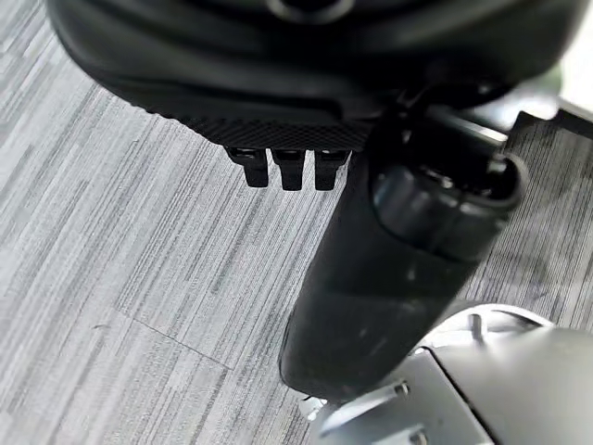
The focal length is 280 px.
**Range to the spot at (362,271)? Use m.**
around 0.061 metres

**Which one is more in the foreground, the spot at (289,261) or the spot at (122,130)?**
the spot at (289,261)

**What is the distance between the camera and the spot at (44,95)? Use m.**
around 0.778 metres

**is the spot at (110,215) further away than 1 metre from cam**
no

